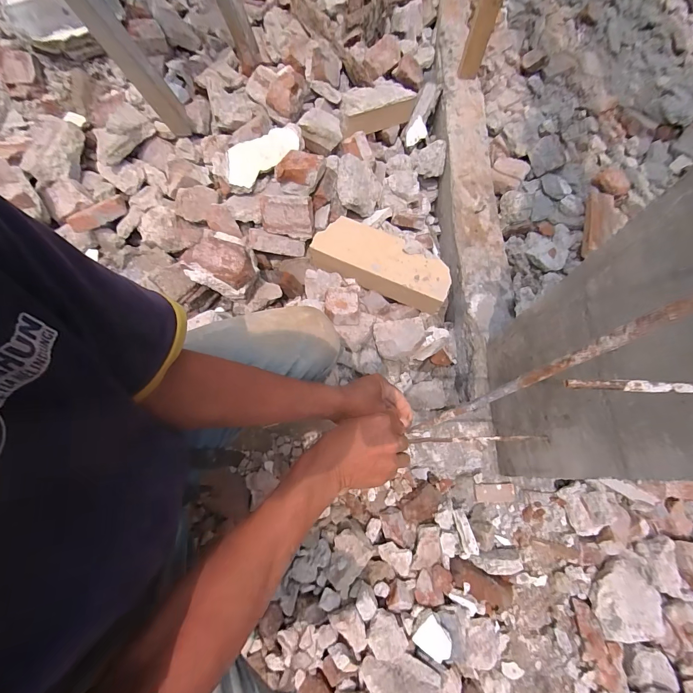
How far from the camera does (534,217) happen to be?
0.927 m

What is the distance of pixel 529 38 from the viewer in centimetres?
115.5

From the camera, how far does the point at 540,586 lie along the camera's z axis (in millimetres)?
601

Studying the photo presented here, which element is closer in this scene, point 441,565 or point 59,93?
point 441,565

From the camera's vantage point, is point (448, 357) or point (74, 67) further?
point (74, 67)

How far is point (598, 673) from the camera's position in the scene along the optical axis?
21.65 inches

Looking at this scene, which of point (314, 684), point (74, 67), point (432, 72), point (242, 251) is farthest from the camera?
point (432, 72)

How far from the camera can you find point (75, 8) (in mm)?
673

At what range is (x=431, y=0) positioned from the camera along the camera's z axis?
1.183 metres

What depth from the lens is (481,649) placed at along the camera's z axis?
0.553m

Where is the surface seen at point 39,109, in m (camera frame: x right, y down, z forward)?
(-0.828, -0.641, 0.929)

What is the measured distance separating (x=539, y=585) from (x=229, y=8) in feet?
4.928

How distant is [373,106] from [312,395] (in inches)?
38.08

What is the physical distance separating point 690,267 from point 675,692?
69.8cm

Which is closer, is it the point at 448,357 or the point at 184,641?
the point at 184,641

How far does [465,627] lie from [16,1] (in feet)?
5.349

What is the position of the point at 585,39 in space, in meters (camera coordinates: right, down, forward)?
(0.806, -1.035, 1.161)

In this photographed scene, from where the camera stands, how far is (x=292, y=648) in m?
0.567

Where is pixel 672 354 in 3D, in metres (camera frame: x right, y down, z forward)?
(0.306, 0.008, 0.323)

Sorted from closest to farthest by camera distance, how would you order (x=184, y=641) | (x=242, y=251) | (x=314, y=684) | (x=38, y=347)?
(x=38, y=347) → (x=184, y=641) → (x=314, y=684) → (x=242, y=251)

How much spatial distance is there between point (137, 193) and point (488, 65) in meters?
1.140

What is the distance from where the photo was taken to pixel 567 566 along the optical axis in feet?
2.005

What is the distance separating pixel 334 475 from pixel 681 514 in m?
0.761
